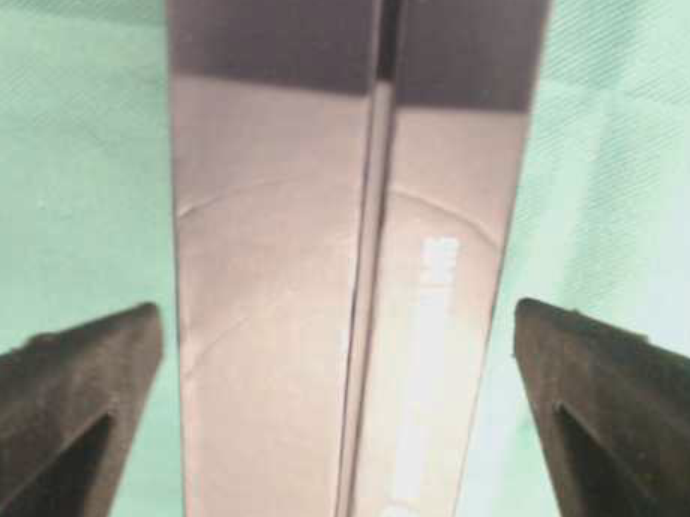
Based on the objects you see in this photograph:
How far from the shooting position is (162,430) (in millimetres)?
296

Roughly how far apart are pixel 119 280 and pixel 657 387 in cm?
18.6

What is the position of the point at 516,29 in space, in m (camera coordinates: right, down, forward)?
(0.024, -0.033, 0.140)

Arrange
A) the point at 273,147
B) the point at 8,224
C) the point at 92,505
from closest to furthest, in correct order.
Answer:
the point at 92,505
the point at 273,147
the point at 8,224

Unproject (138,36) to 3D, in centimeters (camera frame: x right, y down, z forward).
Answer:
(-4.8, -5.1, 22.8)

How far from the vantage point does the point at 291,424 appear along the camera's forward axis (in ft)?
0.591

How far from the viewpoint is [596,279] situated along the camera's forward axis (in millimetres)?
261

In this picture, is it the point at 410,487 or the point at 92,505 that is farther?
the point at 410,487

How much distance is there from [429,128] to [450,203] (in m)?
0.013

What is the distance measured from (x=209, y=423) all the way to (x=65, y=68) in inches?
3.97

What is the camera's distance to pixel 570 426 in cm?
13.4

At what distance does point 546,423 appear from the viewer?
145 millimetres

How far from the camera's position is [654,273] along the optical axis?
25.9 centimetres

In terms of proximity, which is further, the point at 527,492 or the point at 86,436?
the point at 527,492

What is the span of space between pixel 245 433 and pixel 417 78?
0.250 feet

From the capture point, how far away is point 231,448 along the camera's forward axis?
184mm

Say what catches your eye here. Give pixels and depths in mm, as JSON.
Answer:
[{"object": "dark box", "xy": [357, 252], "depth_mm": 161}, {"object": "green cloth", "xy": [18, 176], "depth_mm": 250}]

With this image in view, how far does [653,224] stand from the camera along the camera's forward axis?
0.251 m
